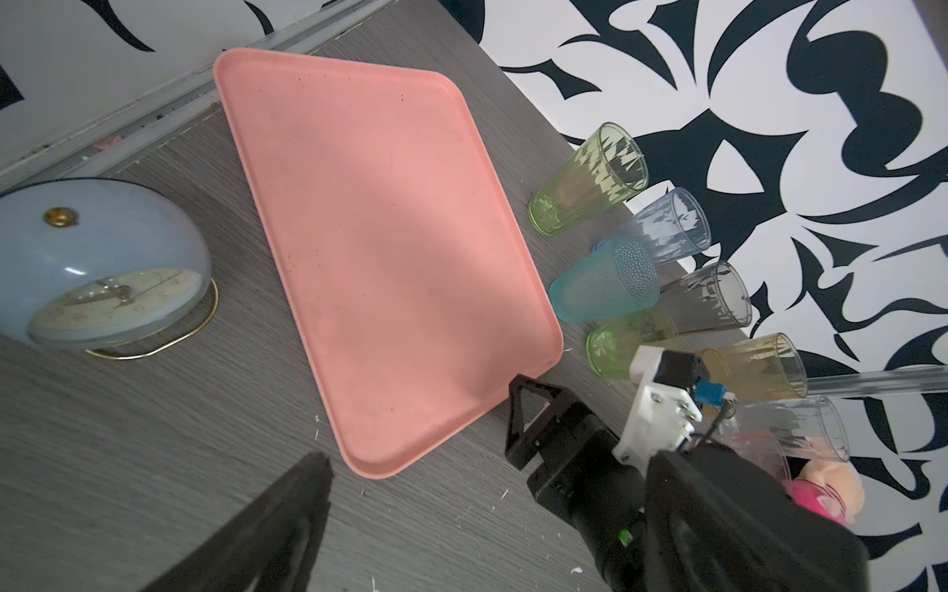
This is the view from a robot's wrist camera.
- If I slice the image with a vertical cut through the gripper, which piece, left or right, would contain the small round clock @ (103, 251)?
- Left.
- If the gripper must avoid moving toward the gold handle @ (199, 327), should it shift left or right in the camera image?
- Right.
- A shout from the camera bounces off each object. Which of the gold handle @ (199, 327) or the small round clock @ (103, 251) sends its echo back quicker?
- The small round clock.
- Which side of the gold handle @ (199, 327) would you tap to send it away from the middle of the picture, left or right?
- Right.
